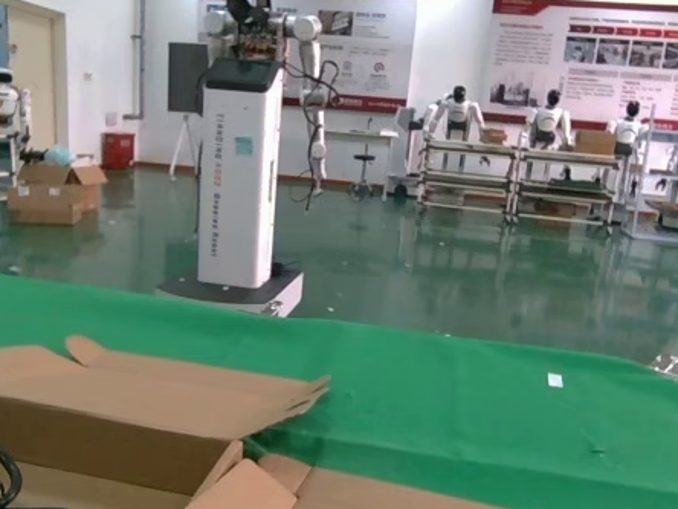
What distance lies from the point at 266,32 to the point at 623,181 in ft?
14.936

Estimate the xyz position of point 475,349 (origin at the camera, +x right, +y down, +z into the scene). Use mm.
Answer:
(177, 123, 773)

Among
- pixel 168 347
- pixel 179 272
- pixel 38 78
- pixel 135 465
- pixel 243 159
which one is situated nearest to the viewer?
pixel 135 465

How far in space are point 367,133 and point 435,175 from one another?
0.973 metres

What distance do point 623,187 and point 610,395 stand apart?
585.2 centimetres

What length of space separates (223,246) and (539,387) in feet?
6.809

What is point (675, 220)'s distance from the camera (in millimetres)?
5830

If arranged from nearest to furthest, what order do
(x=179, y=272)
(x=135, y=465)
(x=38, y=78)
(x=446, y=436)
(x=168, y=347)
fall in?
1. (x=135, y=465)
2. (x=446, y=436)
3. (x=168, y=347)
4. (x=179, y=272)
5. (x=38, y=78)

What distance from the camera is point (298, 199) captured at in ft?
20.364

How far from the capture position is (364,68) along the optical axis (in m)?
6.645

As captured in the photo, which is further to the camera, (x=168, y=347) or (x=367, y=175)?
(x=367, y=175)

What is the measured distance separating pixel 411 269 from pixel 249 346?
3.489 meters

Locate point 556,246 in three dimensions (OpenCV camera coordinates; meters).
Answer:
(1.869, -0.064, 5.151)

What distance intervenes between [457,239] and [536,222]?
1.286 m

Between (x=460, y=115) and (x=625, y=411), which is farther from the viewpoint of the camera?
(x=460, y=115)

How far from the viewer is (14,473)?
39.0 cm

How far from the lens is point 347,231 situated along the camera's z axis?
16.828 ft

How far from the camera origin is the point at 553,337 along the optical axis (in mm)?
3171

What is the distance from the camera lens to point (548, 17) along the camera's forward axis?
6286 mm

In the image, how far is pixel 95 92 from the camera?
6.727m

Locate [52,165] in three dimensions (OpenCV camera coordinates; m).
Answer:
(-2.357, -0.729, 4.922)

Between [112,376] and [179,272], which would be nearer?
[112,376]

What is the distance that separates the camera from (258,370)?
2.240 feet
